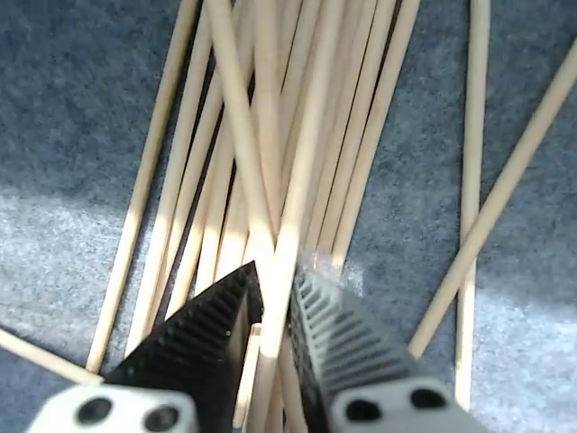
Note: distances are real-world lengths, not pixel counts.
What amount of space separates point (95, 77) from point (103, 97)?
10 mm

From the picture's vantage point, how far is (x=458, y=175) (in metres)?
0.16

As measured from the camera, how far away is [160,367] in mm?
85

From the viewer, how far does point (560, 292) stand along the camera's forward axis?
0.16 m

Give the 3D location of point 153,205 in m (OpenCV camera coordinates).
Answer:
(-0.061, -0.004, 0.185)

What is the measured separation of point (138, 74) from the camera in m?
0.18

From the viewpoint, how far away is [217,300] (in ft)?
0.36

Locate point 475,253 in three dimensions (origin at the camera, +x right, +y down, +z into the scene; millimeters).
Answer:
(73, 16, 159)

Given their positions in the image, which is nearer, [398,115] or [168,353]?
[168,353]

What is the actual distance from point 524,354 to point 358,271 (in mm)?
73

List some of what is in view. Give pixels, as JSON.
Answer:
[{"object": "chopsticks", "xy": [361, 153]}]

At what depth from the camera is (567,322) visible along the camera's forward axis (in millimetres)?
159

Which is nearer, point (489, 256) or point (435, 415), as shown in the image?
point (435, 415)

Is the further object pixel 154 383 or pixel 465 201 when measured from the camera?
pixel 465 201

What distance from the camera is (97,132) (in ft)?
0.62

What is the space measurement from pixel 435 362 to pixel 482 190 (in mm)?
74

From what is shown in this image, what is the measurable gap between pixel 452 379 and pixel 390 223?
0.07m

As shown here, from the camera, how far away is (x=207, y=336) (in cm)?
9.7
